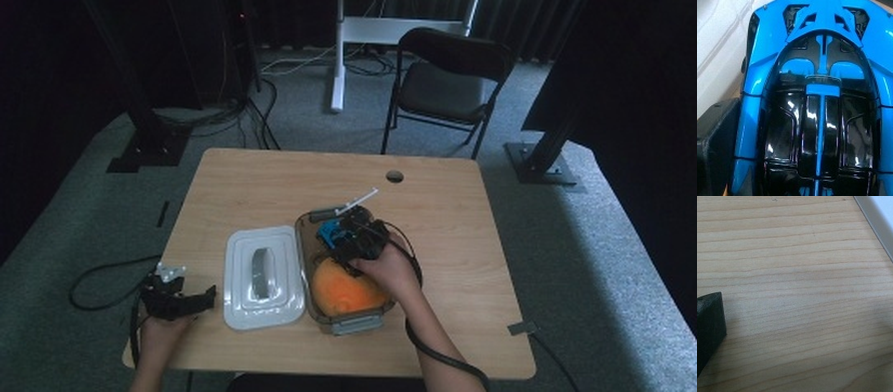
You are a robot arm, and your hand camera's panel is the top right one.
Estimate the distance between the camera and the blue toy car at pixel (823, 108). Report lengths in cm.
8.5 cm

I want to know how far pixel (774, 144) is from the camera. Report lengths in cm.
8.4 cm

How far do you reckon pixel (857, 6) is from the blue toy car at pixel (823, 108) in cm?
4.6 cm

